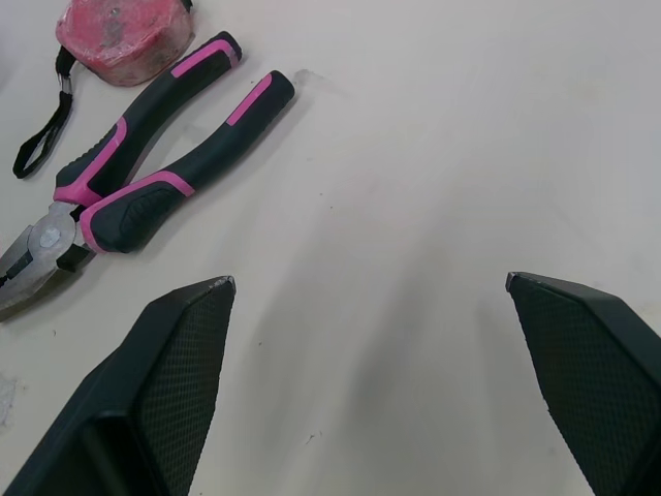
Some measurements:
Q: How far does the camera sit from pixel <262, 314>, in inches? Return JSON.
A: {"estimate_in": 5.9}
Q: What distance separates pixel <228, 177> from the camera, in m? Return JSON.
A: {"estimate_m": 0.171}
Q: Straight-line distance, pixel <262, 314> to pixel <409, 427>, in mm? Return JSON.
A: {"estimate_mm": 64}
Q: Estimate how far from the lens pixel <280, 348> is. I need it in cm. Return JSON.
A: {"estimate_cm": 14.4}
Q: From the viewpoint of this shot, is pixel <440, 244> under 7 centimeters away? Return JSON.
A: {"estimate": false}
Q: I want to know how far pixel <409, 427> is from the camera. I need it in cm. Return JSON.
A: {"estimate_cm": 12.8}
